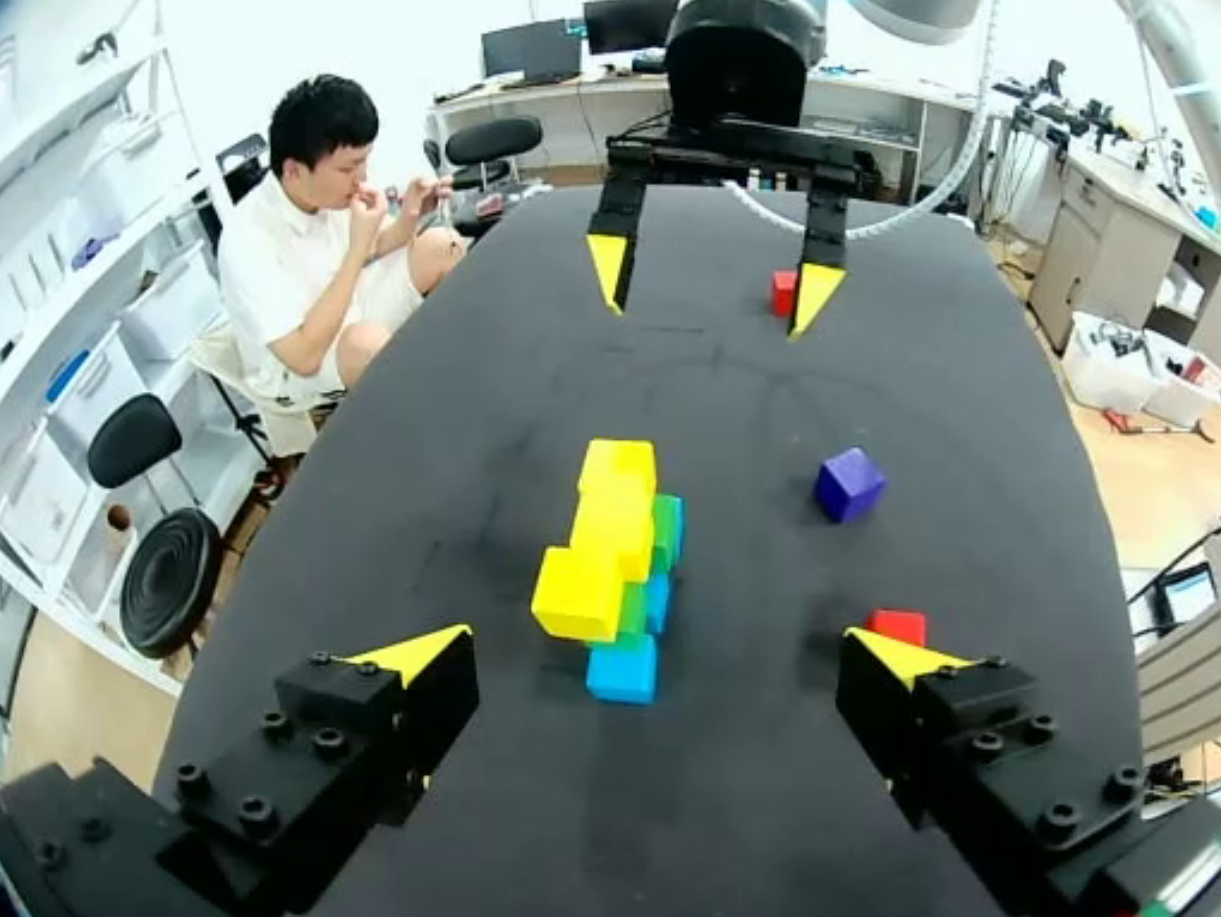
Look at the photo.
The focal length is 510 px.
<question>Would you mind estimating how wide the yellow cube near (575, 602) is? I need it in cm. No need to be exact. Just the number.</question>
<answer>4</answer>
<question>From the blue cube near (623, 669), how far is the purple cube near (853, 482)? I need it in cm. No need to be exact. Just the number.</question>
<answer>17</answer>
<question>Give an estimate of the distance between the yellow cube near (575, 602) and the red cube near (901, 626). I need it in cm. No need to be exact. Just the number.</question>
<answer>17</answer>
